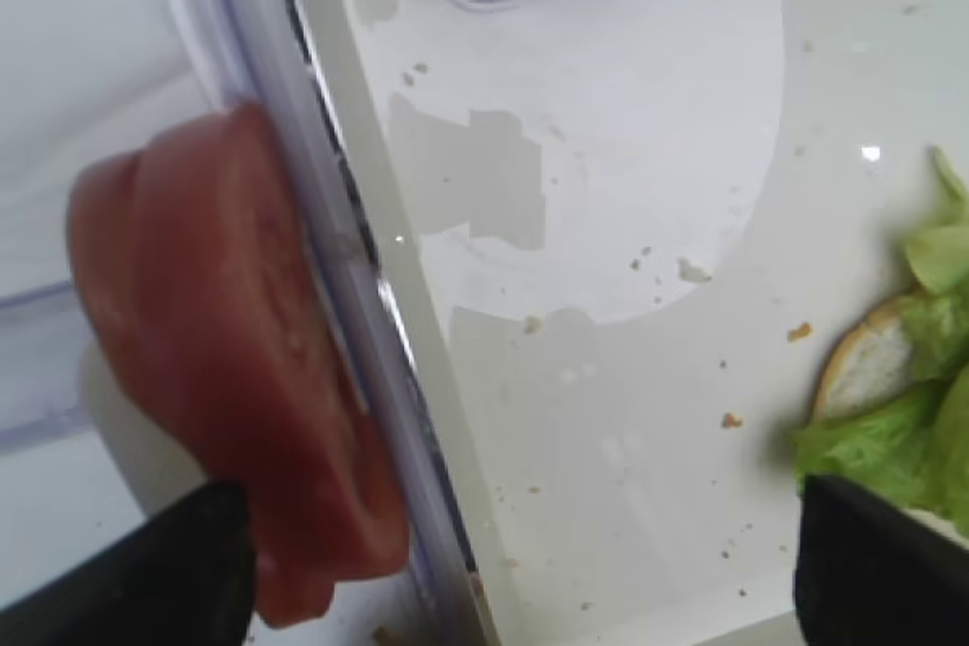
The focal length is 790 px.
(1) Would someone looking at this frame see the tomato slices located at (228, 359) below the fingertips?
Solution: No.
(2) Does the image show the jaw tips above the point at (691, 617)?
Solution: Yes.
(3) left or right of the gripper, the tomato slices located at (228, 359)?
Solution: The tomato slices located at (228, 359)? left.
